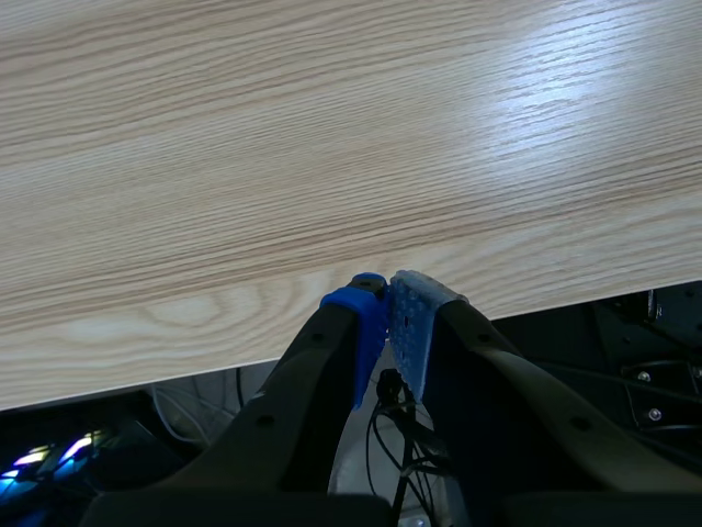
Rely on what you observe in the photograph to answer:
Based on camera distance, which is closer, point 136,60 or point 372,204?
point 372,204

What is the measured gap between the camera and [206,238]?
7.90 inches

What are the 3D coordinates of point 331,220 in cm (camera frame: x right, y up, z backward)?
(-1.0, 2.3, -19.3)

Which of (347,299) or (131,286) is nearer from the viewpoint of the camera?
(347,299)

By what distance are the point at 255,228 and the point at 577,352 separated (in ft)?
1.052

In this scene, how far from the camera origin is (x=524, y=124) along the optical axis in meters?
0.186

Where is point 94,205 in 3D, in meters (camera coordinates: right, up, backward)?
(-0.129, 0.033, -0.212)

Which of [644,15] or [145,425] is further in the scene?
[145,425]

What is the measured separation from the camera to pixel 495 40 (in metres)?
0.194

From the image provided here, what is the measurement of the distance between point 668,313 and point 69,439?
968 mm

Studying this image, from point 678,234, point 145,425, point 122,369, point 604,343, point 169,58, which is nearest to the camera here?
point 678,234

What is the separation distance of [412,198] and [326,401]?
0.410ft

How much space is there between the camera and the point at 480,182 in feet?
0.609

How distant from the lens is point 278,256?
19.4cm

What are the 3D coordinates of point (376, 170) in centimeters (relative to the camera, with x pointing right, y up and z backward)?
(1.0, 4.6, -19.3)

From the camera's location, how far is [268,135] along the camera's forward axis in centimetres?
20.4

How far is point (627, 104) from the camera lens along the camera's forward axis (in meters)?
0.181

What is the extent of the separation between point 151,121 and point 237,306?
0.106 metres

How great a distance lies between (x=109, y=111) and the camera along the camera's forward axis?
22.0 centimetres

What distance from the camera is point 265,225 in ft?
0.647

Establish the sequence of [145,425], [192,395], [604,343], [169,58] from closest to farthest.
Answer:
[169,58]
[604,343]
[145,425]
[192,395]

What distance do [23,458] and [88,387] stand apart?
0.850m

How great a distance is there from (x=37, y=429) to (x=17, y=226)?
0.812m
